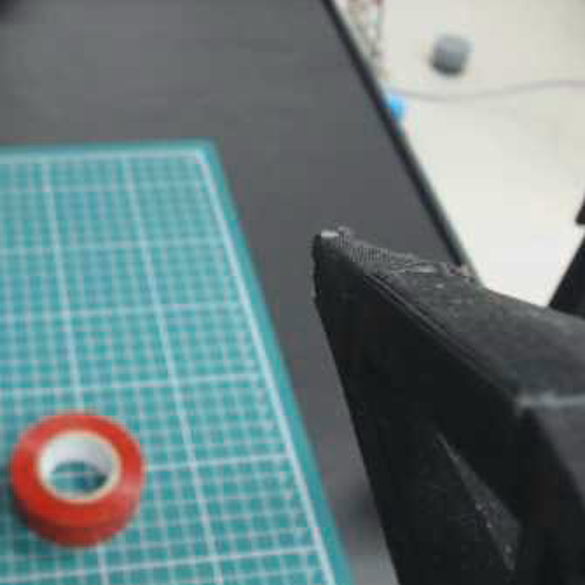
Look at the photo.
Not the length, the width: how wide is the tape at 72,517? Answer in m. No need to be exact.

Something like 0.06 m.

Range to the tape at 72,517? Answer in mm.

That's 482 mm.

